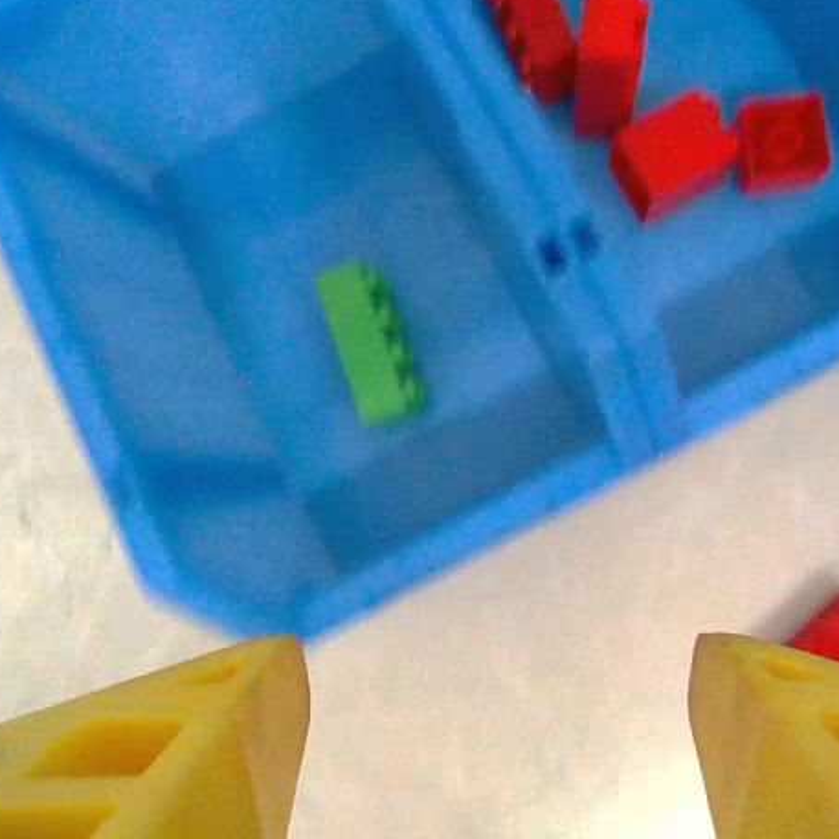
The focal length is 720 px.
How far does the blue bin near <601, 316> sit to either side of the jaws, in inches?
right by 1.2 in
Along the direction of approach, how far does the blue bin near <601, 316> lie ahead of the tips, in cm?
approximately 12.1 cm
